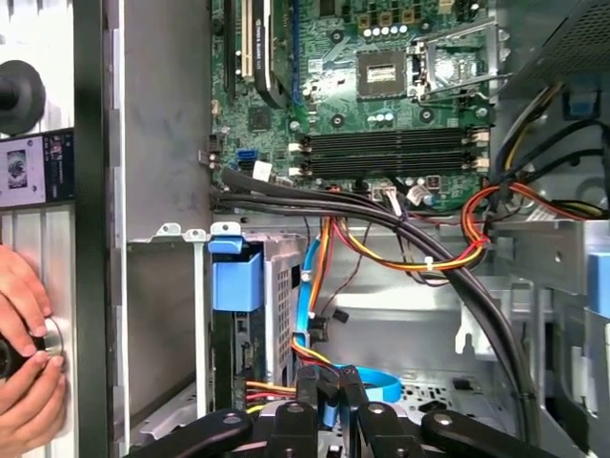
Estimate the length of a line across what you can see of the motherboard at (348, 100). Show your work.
Physical size ≈ 24.5 cm
Opposite edges: (213, 95), (492, 106)
Size in pixels = √((492 - 213)² + (106 - 95)²) = 279 px
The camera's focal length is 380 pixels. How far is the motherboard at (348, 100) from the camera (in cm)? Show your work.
Distance = focal length × physical size / size in pixels = 380 × 24.5 / 279 = 33.4 cm
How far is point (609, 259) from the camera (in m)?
0.15
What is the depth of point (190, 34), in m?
0.33
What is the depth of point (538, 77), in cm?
26.9
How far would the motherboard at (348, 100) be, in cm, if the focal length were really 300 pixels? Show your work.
Distance = focal length × physical size / size in pixels = 300 × 24.5 / 279 = 26.3 cm
